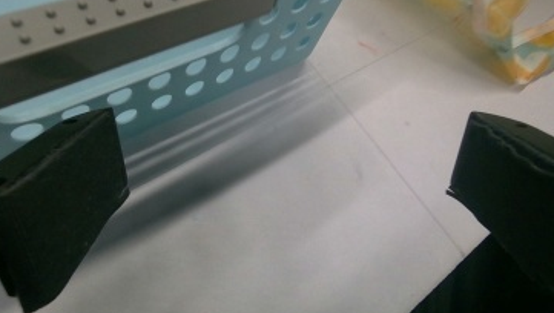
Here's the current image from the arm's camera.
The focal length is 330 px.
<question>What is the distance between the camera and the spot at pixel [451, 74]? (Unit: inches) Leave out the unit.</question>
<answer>8.3</answer>
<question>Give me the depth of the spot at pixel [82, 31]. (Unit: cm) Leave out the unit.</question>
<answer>6.8</answer>
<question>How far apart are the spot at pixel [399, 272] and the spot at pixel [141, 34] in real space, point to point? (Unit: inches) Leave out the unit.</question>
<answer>5.5</answer>
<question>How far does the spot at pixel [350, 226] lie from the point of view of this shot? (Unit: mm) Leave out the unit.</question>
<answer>155</answer>
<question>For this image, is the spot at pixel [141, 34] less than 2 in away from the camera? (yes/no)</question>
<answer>no</answer>
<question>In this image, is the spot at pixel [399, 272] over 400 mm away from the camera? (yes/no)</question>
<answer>no</answer>
